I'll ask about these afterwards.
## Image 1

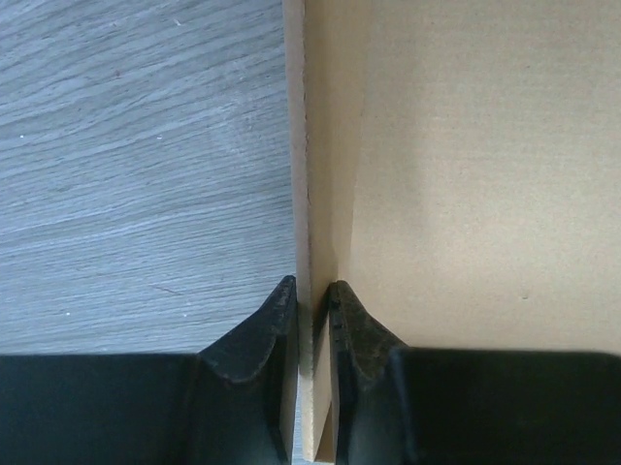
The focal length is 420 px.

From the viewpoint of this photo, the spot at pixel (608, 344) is 7.3 in away.
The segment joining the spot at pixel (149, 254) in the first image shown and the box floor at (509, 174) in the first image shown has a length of 6.2 in.
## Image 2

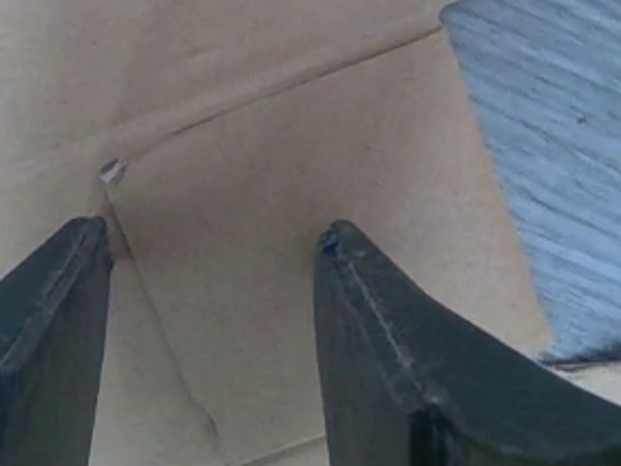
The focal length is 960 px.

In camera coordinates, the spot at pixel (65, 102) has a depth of 5.6 in.
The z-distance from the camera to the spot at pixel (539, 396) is 3.3 in.
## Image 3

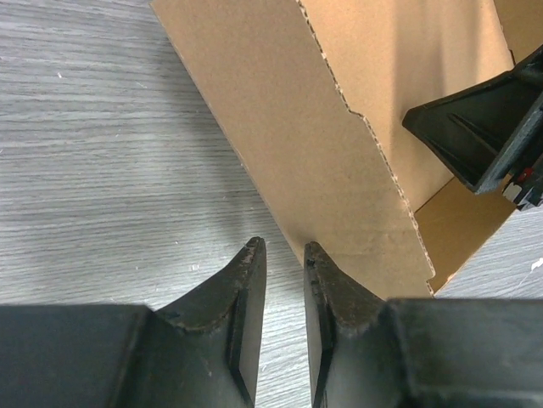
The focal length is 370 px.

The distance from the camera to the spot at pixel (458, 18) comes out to 10.6 in.
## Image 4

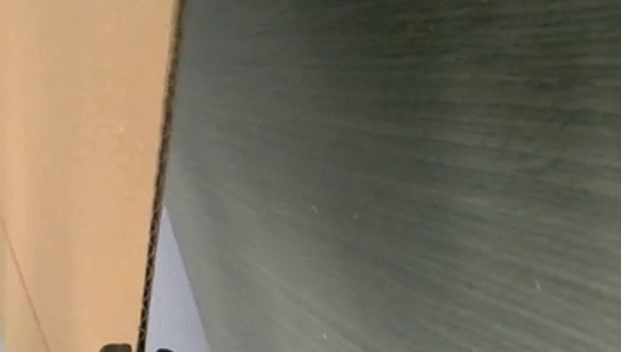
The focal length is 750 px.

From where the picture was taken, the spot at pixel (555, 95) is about 6.9 in away.
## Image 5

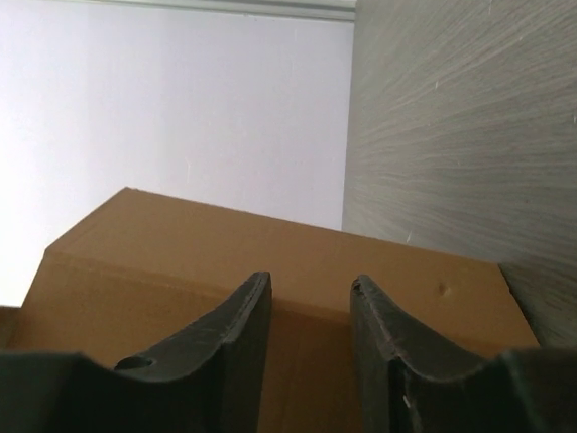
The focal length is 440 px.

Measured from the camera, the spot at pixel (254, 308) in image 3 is 4.1 in away.
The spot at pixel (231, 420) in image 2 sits 6.3 in from the camera.
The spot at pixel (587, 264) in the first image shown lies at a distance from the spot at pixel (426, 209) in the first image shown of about 2.8 in.
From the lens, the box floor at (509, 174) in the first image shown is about 5.9 in away.
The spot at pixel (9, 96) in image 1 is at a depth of 6.3 in.
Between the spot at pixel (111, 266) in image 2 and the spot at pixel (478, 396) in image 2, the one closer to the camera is the spot at pixel (478, 396) in image 2.
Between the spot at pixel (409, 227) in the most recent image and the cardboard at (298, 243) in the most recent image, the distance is 7.3 in.
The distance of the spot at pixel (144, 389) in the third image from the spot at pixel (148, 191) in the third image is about 6.5 in.
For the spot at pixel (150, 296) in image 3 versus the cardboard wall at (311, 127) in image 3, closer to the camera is the cardboard wall at (311, 127) in image 3.
